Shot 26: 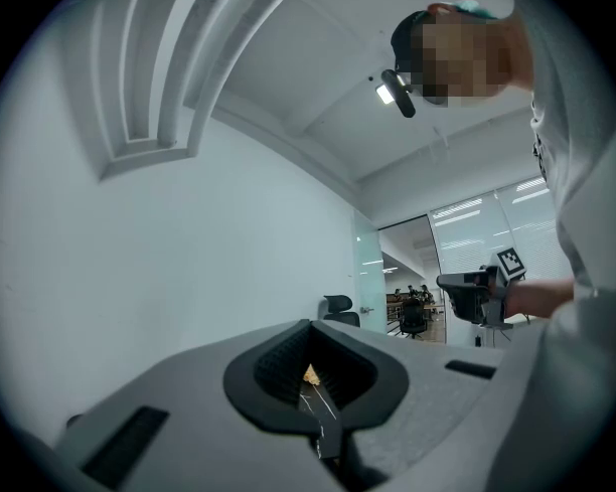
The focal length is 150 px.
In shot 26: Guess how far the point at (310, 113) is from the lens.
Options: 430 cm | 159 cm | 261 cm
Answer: 159 cm
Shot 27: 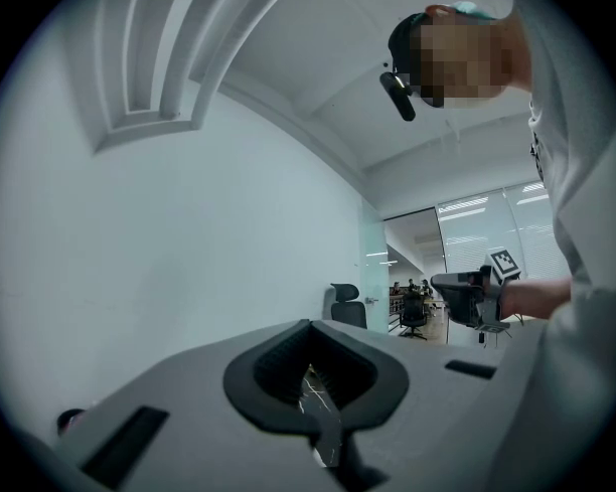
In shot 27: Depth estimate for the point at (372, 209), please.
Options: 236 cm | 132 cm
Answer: 236 cm
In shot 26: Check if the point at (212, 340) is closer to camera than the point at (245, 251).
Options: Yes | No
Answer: Yes
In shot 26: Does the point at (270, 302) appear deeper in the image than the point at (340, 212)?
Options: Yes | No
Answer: No
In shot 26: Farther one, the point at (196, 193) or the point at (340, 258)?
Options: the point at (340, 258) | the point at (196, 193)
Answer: the point at (340, 258)
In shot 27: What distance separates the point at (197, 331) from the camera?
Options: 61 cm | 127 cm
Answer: 61 cm
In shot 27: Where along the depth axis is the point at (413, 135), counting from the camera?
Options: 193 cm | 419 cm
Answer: 193 cm
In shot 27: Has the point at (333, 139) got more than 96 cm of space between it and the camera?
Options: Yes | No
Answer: Yes
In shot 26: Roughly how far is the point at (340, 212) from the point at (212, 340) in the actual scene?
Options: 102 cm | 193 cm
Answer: 193 cm
